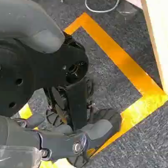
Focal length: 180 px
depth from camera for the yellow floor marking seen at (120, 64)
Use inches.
Around 27.5 inches.
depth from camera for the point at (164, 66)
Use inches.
Around 17.2 inches.
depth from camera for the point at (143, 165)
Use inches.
Around 21.2 inches.
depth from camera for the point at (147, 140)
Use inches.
Around 22.1 inches.
